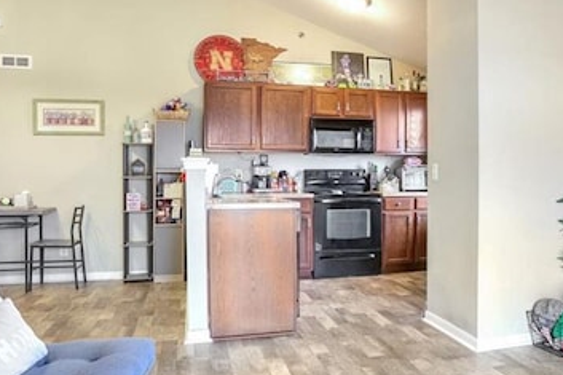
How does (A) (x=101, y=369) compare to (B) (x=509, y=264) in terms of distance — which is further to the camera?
(B) (x=509, y=264)

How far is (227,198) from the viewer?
13.7ft

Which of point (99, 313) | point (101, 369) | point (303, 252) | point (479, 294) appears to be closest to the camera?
point (101, 369)

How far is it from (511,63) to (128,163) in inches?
165

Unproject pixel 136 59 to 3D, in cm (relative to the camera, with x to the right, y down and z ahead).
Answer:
(-156, -142, 594)

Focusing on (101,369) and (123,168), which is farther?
(123,168)

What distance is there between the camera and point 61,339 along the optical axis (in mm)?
3873

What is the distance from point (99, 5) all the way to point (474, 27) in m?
4.33

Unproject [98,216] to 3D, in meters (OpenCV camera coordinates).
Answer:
(-1.94, 0.30, 5.97)

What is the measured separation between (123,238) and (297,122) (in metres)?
2.28

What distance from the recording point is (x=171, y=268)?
18.9 ft

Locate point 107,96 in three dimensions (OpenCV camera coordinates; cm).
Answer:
(-184, -100, 593)

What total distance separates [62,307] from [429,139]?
3.44 metres

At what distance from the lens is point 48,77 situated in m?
5.90

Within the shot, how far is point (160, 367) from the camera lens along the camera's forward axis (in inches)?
127

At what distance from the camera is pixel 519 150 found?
3.16 m

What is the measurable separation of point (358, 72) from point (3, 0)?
3832mm

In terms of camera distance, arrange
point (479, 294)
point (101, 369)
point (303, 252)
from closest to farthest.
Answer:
point (101, 369), point (479, 294), point (303, 252)

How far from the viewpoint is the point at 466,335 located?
3.27 m

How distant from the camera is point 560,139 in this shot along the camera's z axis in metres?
3.24

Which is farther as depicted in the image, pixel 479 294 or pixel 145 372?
pixel 479 294

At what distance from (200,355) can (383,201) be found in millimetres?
2898

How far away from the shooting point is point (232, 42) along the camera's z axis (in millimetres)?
5986
